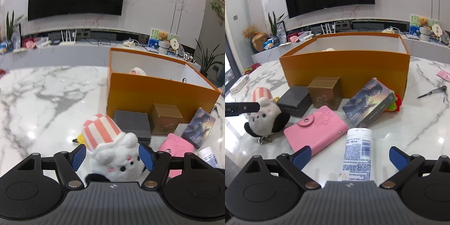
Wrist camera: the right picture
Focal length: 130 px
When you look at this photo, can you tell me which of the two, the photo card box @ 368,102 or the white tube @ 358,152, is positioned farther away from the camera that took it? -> the photo card box
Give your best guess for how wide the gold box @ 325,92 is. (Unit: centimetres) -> 7.1 cm
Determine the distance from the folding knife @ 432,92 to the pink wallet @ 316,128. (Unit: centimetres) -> 30.0 cm
